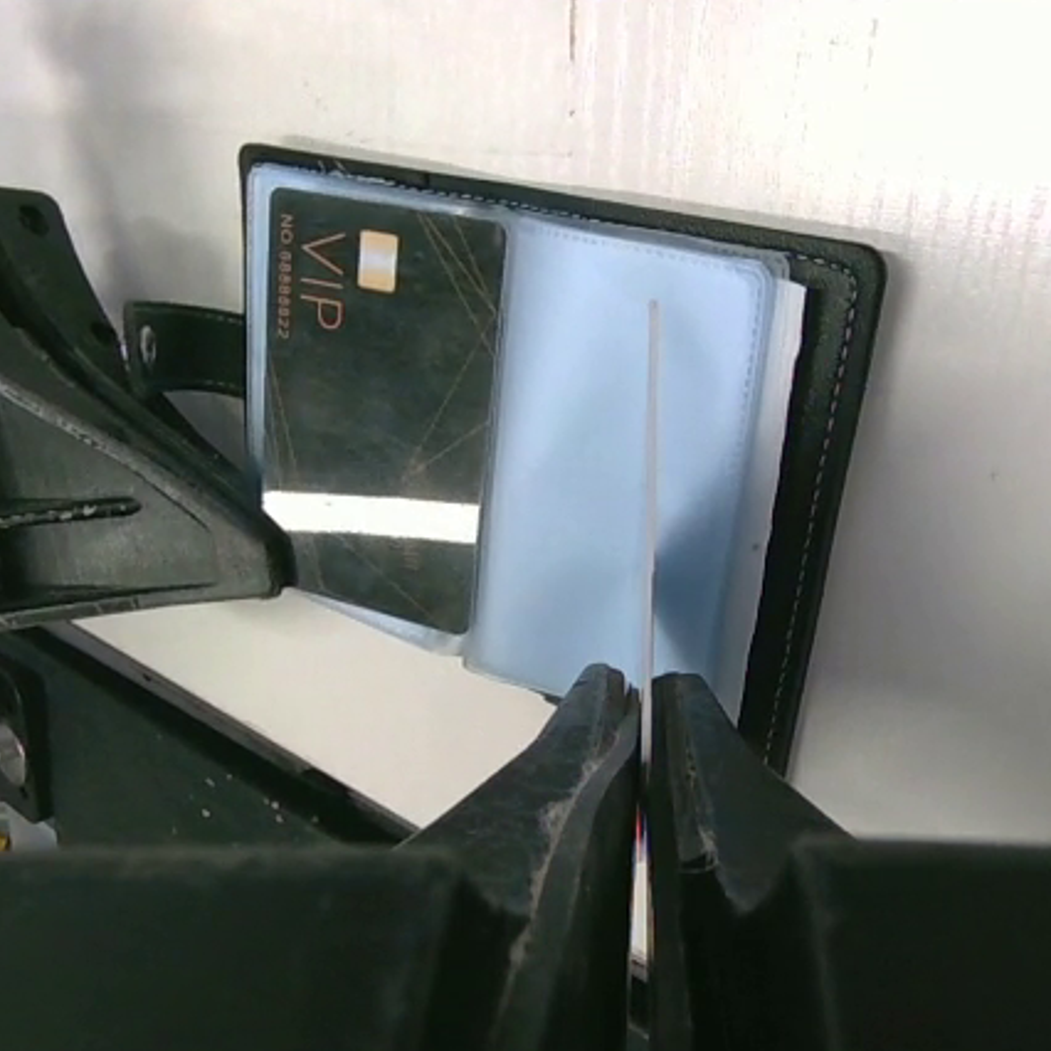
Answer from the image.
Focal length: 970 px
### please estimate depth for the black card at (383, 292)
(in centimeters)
The camera sees the black card at (383, 292) at a depth of 19.2 centimeters.

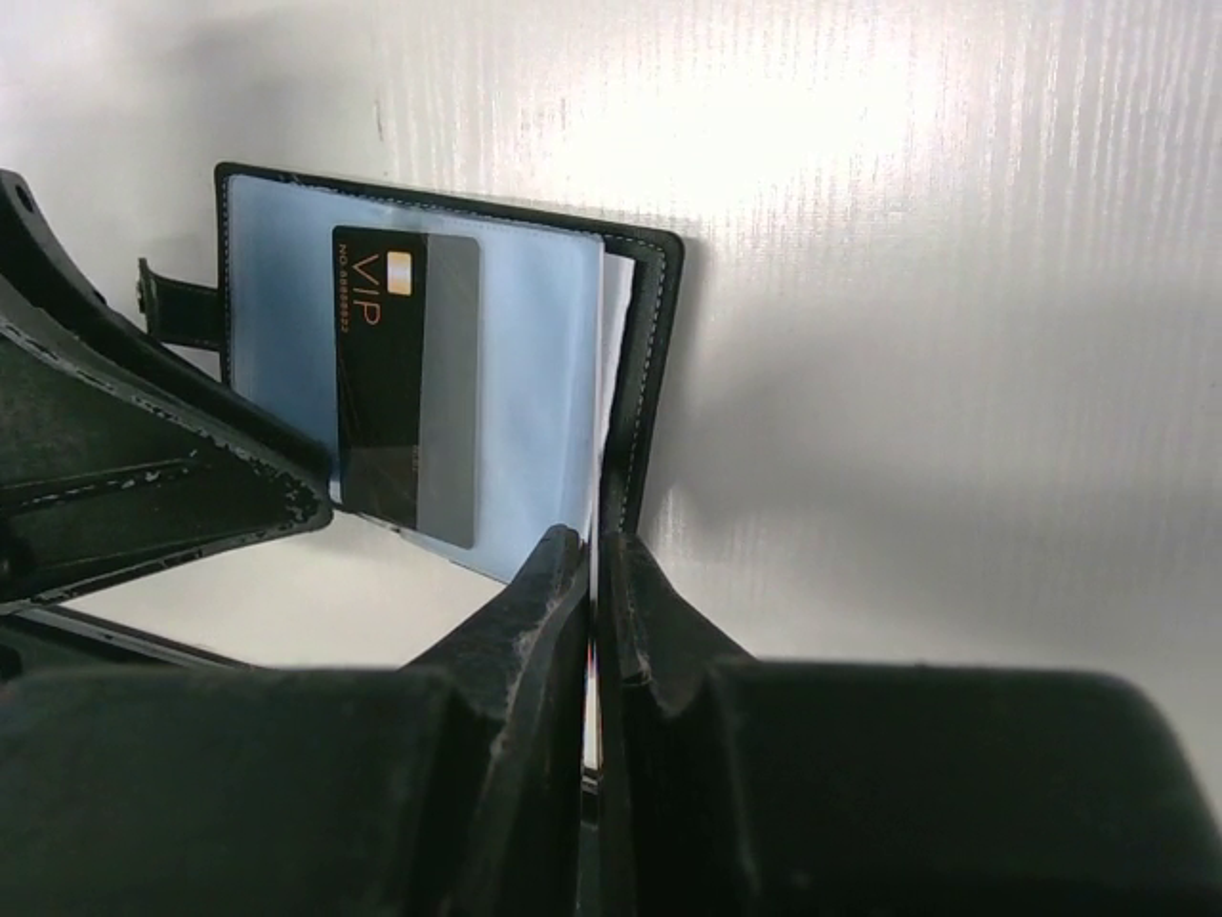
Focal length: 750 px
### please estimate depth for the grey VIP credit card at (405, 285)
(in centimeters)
The camera sees the grey VIP credit card at (405, 285) at a depth of 20.4 centimeters.

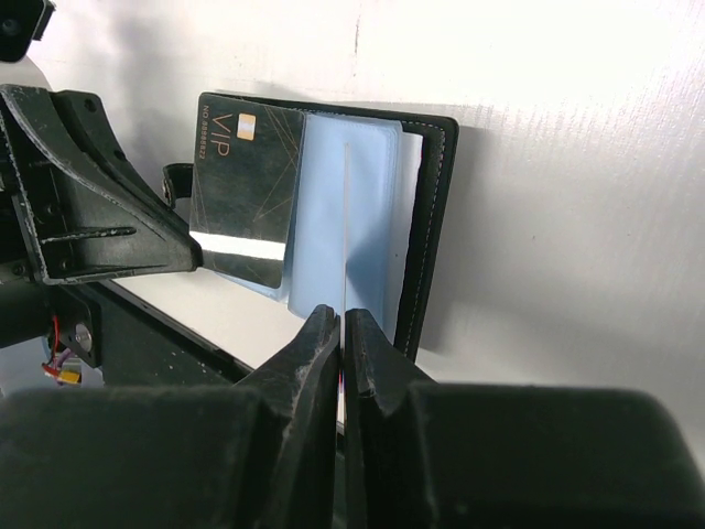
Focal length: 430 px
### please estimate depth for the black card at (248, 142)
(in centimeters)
The camera sees the black card at (248, 142) at a depth of 19.4 centimeters.

